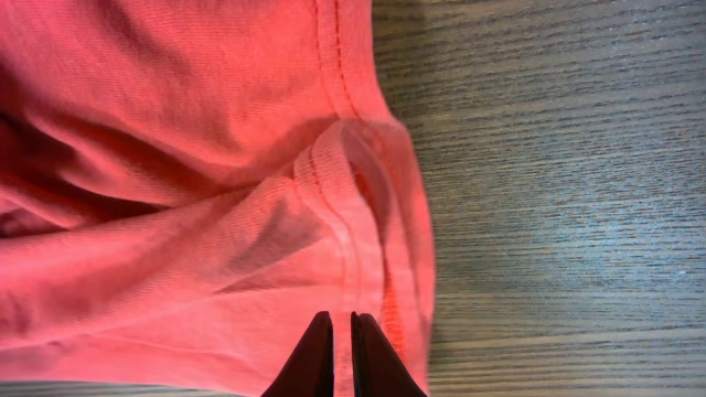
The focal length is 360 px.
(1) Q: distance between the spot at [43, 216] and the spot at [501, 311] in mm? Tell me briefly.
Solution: That's roughly 181 millimeters.
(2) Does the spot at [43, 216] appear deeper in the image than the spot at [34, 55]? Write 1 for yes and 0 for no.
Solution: 1
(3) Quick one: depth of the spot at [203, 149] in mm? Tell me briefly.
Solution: About 122 millimeters from the camera.
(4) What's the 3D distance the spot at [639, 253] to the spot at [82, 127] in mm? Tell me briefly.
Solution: Somewhere around 197 millimeters.
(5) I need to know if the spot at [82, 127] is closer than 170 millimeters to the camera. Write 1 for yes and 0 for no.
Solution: 1
